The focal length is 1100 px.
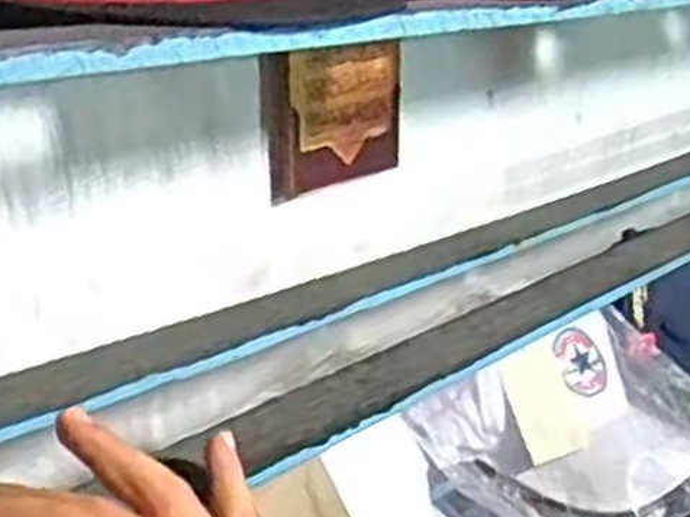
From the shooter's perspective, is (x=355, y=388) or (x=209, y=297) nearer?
(x=355, y=388)

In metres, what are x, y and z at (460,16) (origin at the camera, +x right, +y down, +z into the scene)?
(0.060, -0.124, 0.559)

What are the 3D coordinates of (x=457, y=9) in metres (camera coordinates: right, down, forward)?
(0.058, -0.127, 0.555)

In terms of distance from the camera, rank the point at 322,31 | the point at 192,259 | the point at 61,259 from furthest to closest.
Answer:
the point at 192,259, the point at 61,259, the point at 322,31

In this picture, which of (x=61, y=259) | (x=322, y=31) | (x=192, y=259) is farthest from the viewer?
(x=192, y=259)

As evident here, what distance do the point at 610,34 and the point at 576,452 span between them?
0.67 metres

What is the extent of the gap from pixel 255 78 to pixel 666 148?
2.320ft

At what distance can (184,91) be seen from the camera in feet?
2.89

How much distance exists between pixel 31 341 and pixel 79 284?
0.05 m

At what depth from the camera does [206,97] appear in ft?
2.93

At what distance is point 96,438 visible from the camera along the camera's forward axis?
0.42m

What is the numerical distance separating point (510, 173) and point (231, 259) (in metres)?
0.38

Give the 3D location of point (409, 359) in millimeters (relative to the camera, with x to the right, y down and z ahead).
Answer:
(34, 53, 569)

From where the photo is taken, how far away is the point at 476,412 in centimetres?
76.8

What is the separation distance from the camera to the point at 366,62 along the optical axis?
991 millimetres

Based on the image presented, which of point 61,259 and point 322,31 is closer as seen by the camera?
point 322,31

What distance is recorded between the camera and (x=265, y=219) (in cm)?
96.2

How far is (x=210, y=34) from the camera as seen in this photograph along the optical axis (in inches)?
17.64

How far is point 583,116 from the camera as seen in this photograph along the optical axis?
127.0 centimetres

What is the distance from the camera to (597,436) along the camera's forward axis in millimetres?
742

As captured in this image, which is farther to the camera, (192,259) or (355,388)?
(192,259)

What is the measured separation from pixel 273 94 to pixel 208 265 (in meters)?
0.15

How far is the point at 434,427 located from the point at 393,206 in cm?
34.5
